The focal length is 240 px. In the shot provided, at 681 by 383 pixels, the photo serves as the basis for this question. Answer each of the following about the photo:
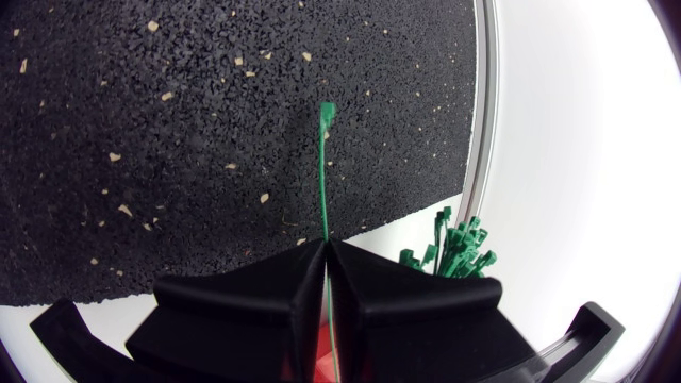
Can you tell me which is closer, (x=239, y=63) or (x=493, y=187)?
(x=239, y=63)

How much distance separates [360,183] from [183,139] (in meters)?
0.111

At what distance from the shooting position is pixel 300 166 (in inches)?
4.80

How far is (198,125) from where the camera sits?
82mm

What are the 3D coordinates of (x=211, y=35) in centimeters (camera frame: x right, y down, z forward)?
(-4.7, -5.6, 7.4)

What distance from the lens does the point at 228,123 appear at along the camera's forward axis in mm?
91

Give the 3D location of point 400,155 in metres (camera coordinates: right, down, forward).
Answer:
(0.056, -0.019, 0.187)

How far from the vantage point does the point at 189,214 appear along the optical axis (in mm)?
87

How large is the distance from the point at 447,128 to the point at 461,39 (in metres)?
0.128

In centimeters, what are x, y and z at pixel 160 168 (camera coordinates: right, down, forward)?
(-6.4, -0.4, 7.5)

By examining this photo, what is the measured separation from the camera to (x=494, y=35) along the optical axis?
0.324 m

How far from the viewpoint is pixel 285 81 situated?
104mm

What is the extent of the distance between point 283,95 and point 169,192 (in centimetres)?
6.5

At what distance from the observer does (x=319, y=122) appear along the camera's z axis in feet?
0.400

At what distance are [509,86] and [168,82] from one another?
526mm

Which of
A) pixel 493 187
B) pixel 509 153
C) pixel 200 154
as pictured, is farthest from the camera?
pixel 493 187

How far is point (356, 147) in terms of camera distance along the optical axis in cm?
14.8

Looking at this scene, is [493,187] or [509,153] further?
[493,187]

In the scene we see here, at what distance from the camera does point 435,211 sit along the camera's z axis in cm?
30.5

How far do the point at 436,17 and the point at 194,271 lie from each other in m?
0.283

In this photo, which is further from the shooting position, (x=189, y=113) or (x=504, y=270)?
(x=504, y=270)

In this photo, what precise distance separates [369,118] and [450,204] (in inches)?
11.08

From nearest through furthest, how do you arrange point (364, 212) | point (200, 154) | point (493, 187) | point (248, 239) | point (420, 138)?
point (200, 154) < point (248, 239) < point (364, 212) < point (420, 138) < point (493, 187)
